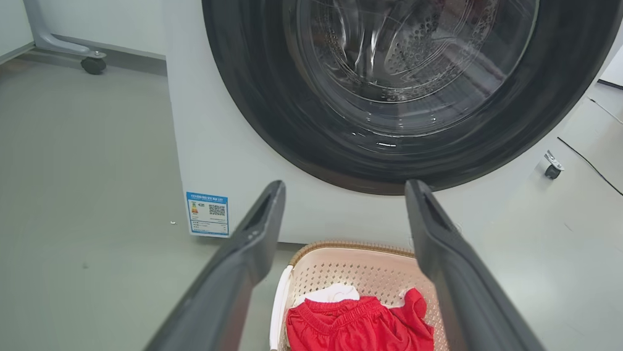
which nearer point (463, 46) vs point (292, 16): Point (292, 16)
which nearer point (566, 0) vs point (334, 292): Point (566, 0)
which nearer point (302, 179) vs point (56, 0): Point (302, 179)
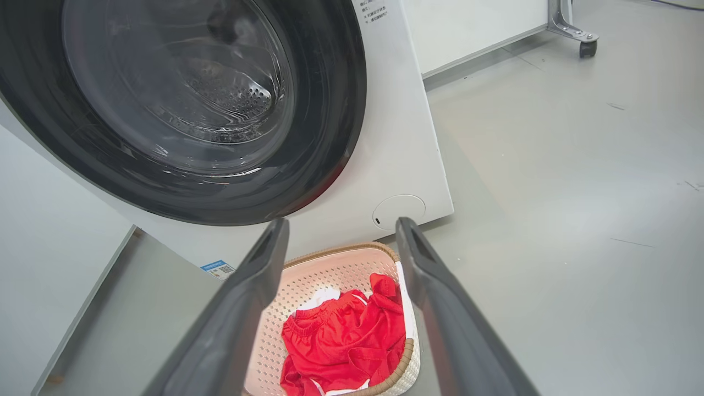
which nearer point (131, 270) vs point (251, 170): Point (251, 170)
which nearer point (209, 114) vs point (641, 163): Point (209, 114)
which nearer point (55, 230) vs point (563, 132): Point (563, 132)
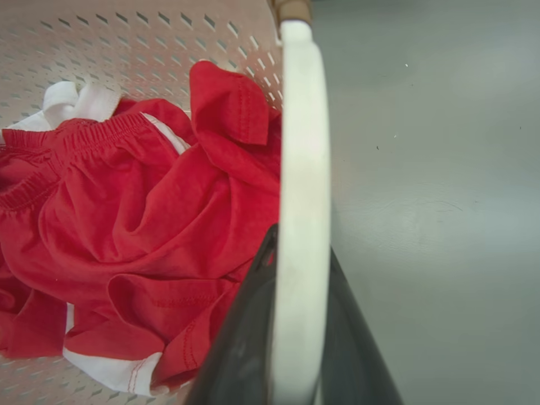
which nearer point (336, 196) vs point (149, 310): Point (149, 310)
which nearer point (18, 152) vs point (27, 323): Point (27, 323)
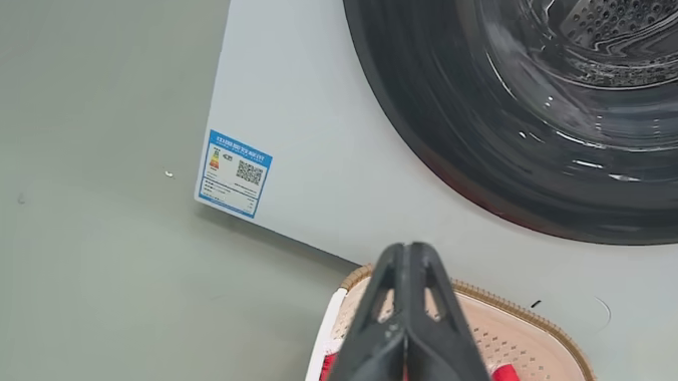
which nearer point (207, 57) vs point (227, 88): Point (227, 88)
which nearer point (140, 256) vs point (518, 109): Point (518, 109)
